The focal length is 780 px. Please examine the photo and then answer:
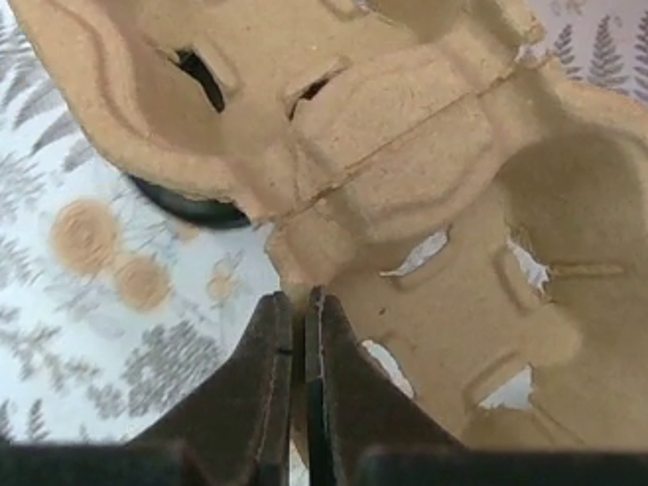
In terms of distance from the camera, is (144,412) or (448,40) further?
(144,412)

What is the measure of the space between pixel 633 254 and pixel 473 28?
6.0 cm

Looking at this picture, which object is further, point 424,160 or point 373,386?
point 424,160

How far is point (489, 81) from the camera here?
0.501ft

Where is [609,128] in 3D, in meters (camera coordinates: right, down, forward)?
(0.057, -0.023, 0.155)

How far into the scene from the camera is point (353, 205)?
145 mm

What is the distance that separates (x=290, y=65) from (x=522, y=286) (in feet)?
0.262

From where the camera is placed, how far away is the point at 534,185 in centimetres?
18.0

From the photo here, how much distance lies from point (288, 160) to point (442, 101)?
3.2cm

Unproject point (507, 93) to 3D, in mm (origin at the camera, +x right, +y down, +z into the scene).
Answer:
(37, -30, 156)

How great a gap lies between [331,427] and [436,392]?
4.10 inches

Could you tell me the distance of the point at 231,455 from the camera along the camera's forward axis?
2.99 inches

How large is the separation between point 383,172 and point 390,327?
4.9cm

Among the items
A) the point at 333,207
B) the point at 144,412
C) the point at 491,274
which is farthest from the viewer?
the point at 144,412

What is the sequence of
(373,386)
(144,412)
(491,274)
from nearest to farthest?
(373,386) → (491,274) → (144,412)

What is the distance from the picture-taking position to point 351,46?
19.8 cm

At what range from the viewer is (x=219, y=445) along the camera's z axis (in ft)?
0.259

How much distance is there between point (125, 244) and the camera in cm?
40.7

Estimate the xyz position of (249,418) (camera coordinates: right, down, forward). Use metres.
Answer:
(-0.008, 0.020, 0.087)

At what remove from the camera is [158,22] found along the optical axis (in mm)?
192

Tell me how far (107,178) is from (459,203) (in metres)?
0.295

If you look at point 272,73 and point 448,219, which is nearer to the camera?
point 448,219

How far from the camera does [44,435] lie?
0.416 m
